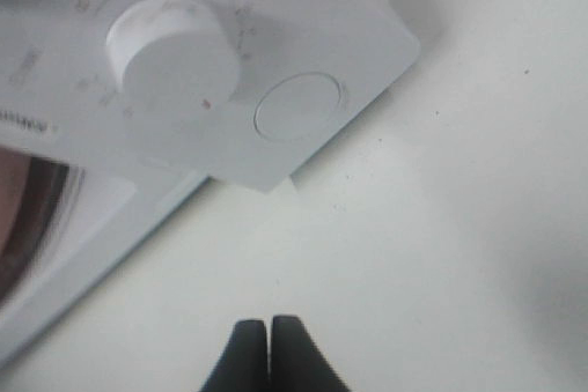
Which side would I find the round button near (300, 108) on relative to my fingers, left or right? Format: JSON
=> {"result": "right"}
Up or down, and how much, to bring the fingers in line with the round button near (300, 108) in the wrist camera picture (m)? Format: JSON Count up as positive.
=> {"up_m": 0.029}
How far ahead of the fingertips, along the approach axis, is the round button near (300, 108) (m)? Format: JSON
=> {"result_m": 0.122}
